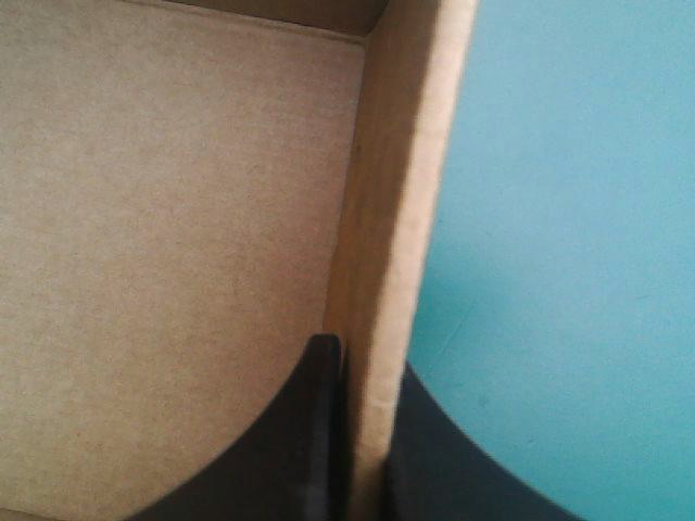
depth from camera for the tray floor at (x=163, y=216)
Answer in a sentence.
The tray floor at (x=163, y=216) sits 17.4 cm from the camera.

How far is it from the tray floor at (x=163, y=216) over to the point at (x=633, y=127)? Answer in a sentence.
The estimated distance from the point at (x=633, y=127) to the tray floor at (x=163, y=216) is 15.2 cm.

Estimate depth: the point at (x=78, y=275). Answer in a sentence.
Along the camera's viewing axis, the point at (x=78, y=275) is 17.8 cm out.

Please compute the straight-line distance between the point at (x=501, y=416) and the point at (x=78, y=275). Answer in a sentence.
From the point at (x=501, y=416) to the point at (x=78, y=275) it is 14.7 cm.

